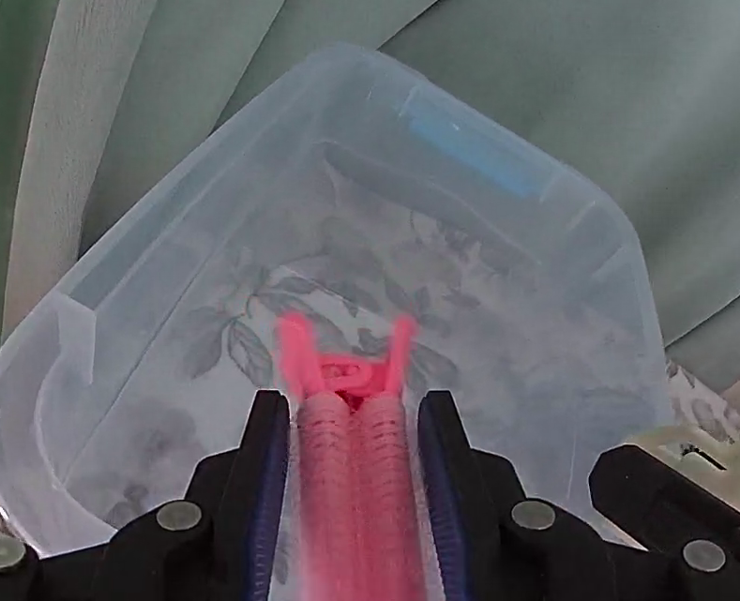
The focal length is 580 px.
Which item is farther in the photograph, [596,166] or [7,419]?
[596,166]

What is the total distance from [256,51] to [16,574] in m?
0.352

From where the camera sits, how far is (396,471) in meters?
0.113

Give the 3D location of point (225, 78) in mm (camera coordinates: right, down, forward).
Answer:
(-88, -135, 325)

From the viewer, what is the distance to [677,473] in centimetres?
11.5

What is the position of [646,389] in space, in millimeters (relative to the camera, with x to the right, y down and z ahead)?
(114, 38, 217)

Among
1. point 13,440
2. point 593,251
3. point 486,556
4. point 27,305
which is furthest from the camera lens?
point 593,251

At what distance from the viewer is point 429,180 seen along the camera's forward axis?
342 mm

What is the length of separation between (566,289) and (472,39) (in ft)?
0.630

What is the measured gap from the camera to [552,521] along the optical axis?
0.259ft

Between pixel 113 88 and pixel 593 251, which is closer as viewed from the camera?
pixel 113 88

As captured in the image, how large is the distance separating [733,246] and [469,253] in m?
0.240

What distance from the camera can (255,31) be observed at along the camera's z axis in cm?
30.9

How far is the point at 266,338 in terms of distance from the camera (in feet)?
1.159

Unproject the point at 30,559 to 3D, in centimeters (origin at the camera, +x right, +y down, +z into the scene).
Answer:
(-5.0, 4.0, 6.9)

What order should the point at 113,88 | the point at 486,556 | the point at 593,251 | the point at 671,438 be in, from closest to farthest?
1. the point at 486,556
2. the point at 671,438
3. the point at 113,88
4. the point at 593,251

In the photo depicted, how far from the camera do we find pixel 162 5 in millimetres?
238

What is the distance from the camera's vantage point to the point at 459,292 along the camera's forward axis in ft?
1.548

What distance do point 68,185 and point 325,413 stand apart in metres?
0.186

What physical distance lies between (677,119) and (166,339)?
38.6cm

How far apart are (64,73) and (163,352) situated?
168mm

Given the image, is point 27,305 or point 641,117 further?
point 641,117

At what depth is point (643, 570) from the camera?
73mm
